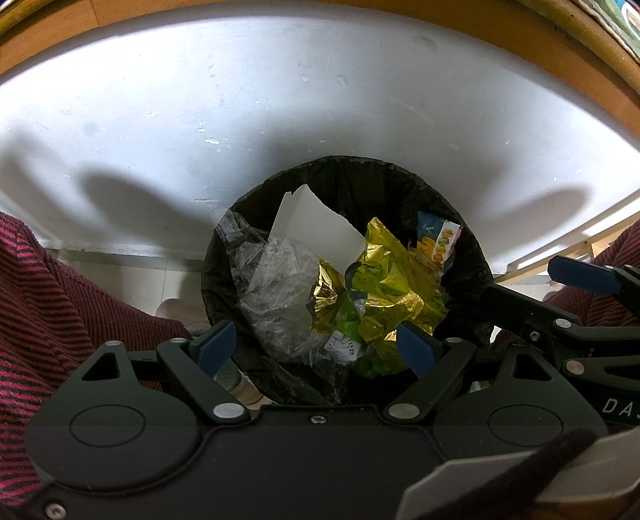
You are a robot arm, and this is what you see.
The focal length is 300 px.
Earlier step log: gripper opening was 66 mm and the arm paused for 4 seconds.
Depth estimate for the small printed packet seen at (440, 240), please.
approximately 318 millimeters
The trash bin seen at (472, 256) is less than 800 millimeters from camera, true?
yep
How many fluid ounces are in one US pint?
16 fluid ounces
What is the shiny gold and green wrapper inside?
The shiny gold and green wrapper is inside the bin lined with a black bag.
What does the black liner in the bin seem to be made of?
The black liner seems to be made of thin plastic.
Which is the more faraway one, the point at (471, 268) or the point at (347, 324)?
the point at (471, 268)
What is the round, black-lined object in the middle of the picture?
It is a trash bin with waste in it.
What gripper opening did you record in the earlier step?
The gripper opening was recorded as 66 mm.
